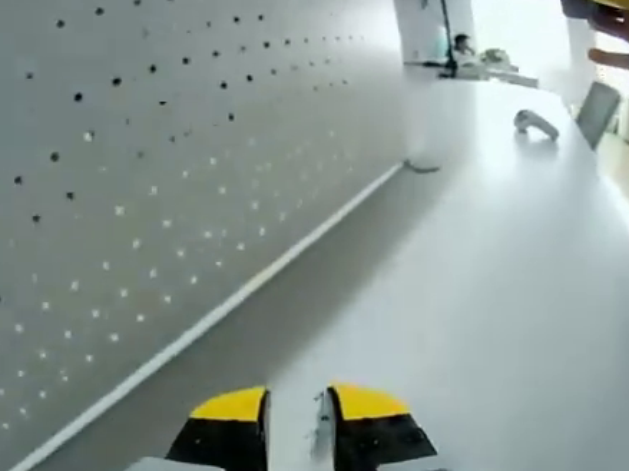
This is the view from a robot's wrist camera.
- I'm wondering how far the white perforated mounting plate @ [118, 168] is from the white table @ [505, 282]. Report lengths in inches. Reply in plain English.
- It's about 12.1 in.
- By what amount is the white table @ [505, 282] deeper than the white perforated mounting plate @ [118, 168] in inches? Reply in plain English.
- The gap is 2.9 in.
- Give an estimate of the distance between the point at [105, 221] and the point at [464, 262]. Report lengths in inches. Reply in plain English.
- 11.4 in or so.
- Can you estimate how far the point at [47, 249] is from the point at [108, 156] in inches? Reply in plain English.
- It's about 2.7 in.
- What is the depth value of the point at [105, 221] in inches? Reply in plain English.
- Estimated at 6.2 in.
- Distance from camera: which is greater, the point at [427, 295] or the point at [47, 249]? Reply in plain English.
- Farther: the point at [427, 295]
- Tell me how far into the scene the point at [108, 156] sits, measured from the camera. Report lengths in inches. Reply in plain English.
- 5.8 in or so.
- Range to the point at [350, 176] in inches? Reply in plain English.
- The point at [350, 176] sits about 13.9 in away.
